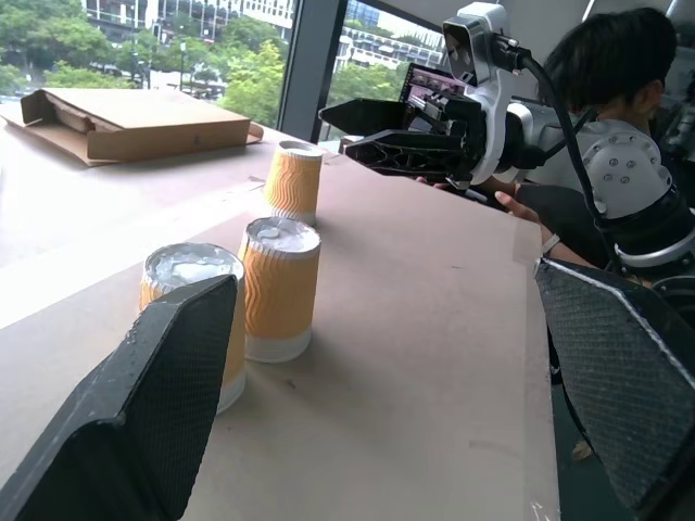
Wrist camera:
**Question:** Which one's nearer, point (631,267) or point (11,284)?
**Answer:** Depth-wise, of point (631,267) and point (11,284), the nearer is point (11,284).

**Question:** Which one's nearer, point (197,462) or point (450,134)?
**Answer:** Depth-wise, of point (197,462) and point (450,134), the nearer is point (197,462).

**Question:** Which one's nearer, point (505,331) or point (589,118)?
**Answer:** Depth-wise, of point (505,331) and point (589,118), the nearer is point (589,118).

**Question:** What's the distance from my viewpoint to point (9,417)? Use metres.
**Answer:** The camera sees point (9,417) at a depth of 0.210 m.

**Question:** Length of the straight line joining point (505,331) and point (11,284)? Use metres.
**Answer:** From point (505,331) to point (11,284) it is 0.394 m.

